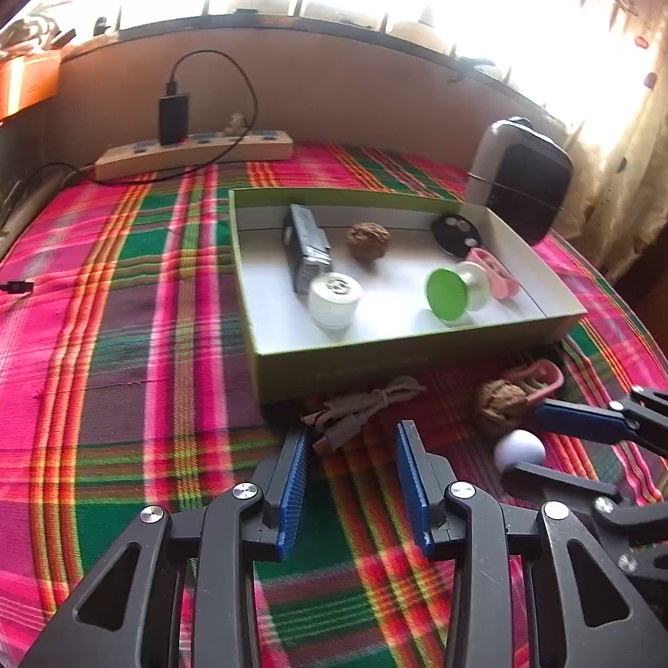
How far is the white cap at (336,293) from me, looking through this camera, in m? ~0.160 m
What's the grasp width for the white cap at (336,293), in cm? ~2.5 cm
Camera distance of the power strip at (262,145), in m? ~0.315 m
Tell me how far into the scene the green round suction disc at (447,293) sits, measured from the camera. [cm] ~18.4 cm
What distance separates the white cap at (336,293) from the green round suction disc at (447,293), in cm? ~7.1 cm
